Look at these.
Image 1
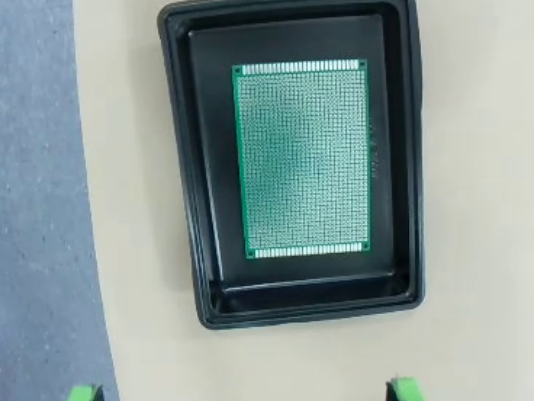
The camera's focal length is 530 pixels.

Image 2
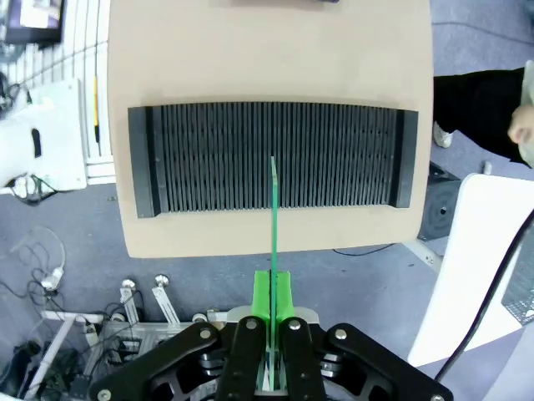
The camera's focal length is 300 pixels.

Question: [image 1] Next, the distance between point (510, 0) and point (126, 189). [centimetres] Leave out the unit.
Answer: 27.3

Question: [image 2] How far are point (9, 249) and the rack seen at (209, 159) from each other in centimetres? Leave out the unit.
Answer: 179.5

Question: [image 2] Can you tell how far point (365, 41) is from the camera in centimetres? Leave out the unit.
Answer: 45.2

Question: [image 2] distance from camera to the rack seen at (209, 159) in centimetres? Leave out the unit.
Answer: 47.3

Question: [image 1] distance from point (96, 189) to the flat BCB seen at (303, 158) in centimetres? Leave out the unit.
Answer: 13.1

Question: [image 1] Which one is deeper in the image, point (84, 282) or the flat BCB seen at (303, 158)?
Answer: point (84, 282)

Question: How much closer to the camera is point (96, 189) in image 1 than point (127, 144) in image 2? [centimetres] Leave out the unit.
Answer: 14.4

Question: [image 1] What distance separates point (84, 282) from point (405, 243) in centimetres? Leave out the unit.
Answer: 112.3

